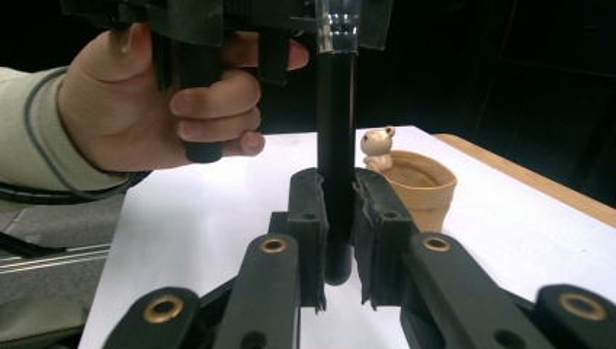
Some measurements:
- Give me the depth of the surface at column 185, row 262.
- Looks like 10.3 in.
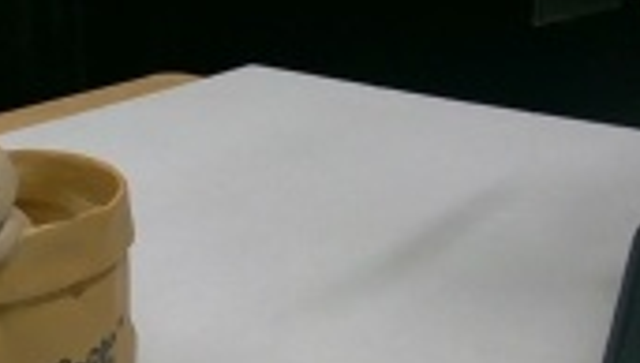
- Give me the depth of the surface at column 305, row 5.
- Looks like 52.0 in.
